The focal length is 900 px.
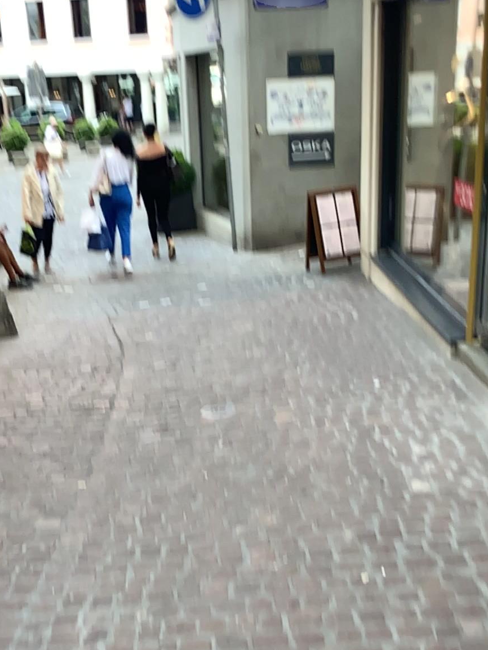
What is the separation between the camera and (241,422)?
4.84m

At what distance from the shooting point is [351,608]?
286 centimetres

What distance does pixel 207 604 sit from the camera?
9.61ft

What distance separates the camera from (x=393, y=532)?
3401 mm

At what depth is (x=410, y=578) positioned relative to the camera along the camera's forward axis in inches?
119

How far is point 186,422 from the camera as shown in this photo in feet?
16.1

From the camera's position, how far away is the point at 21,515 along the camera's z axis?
3727mm

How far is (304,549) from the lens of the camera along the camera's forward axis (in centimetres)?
330

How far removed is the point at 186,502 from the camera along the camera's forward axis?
379cm
